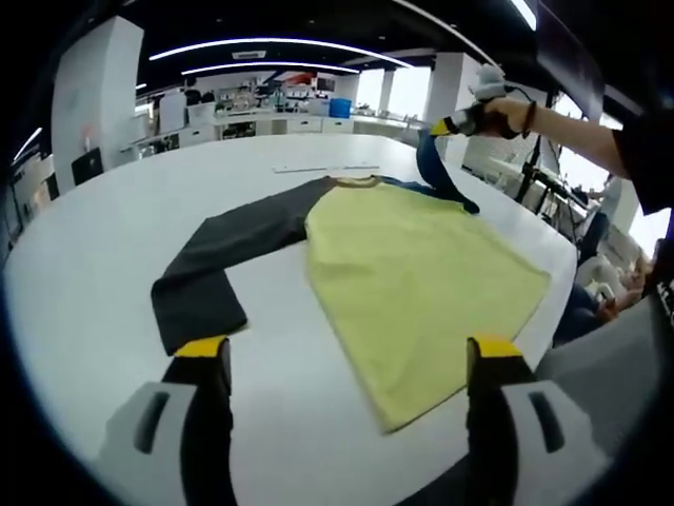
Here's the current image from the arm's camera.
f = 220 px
(1) Tell me: point (301, 98) or the yellow-bodied long-sleeved shirt seen at (420, 274), which is nearer the camera? Return JSON.
Solution: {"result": "yellow-bodied long-sleeved shirt seen at (420, 274)"}
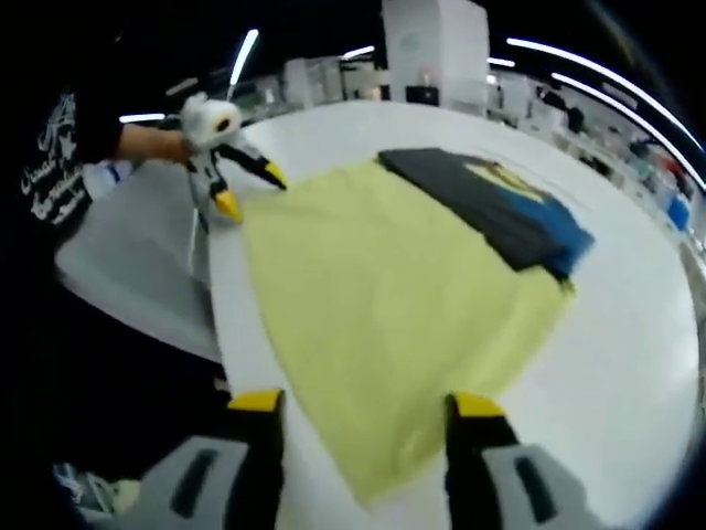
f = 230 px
(2) Tell me: the yellow cloth seen at (386, 299) or point (462, 228), which is nearer the camera? Return JSON.
Solution: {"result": "yellow cloth seen at (386, 299)"}
